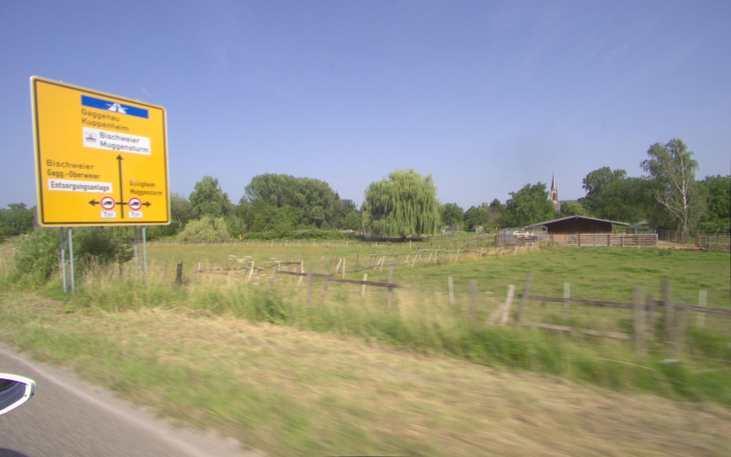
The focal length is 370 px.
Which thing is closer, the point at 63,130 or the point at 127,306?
the point at 127,306

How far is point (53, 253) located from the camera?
38.5 feet

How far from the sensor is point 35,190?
8.82 metres

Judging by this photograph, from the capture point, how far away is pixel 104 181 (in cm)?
992

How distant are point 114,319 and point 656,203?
6818 centimetres

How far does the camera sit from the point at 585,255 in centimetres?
3953

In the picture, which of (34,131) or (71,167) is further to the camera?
(71,167)

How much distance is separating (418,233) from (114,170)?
6074 cm

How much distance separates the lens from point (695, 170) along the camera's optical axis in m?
53.4

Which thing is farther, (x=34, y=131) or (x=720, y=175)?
(x=720, y=175)

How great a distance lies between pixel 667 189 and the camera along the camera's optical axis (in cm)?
5385

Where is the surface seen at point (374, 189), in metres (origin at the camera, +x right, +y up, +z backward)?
(1.52, 8.56, -71.66)

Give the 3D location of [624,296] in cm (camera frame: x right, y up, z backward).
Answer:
(1130, -258, -1632)

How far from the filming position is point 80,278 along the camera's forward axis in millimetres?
11538

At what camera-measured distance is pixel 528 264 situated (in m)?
31.8

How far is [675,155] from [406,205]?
39826 millimetres

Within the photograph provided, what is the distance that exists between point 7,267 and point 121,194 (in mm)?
8419

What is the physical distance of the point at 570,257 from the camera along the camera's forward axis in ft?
124

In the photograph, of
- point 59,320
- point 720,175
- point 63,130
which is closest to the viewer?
point 59,320

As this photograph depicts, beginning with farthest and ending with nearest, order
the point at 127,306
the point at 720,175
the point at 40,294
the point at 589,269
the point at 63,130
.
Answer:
the point at 720,175
the point at 589,269
the point at 40,294
the point at 63,130
the point at 127,306

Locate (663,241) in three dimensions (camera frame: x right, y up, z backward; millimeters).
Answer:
(41242, -807, -51773)

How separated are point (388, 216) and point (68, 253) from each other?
57545 millimetres

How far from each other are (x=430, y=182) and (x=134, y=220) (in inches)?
2460
